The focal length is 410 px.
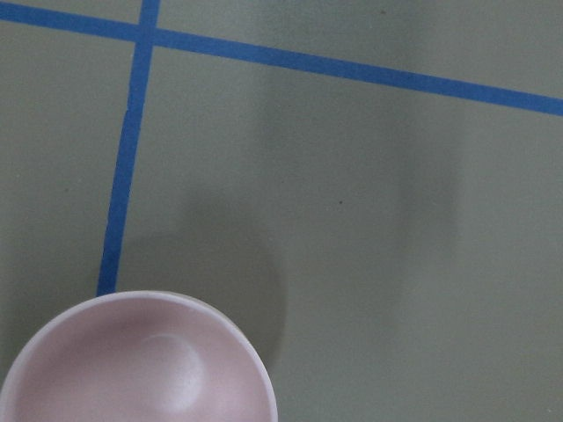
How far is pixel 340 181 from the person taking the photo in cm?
23.7

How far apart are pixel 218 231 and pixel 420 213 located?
119mm

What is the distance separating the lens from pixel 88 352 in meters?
0.21

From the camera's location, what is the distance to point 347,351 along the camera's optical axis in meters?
0.24

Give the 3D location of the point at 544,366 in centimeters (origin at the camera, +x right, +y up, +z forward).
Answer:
(16.0, -9.5, 24.6)

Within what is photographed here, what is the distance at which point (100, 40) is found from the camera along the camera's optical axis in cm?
22.7

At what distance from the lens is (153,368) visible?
22.3cm

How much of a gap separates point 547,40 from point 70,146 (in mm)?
287

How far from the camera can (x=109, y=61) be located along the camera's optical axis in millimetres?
228

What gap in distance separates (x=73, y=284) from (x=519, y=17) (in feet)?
1.00

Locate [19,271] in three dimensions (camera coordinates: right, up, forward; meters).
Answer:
(-0.147, -0.035, 0.227)

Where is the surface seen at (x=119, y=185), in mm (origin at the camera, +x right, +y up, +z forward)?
(-92, 14, 229)

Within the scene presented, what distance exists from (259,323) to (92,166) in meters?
0.13

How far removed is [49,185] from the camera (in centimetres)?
22.7

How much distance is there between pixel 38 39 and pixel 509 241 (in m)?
0.30

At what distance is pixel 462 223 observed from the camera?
242 mm

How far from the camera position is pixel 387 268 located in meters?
0.24

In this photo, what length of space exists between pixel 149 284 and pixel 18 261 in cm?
7.3
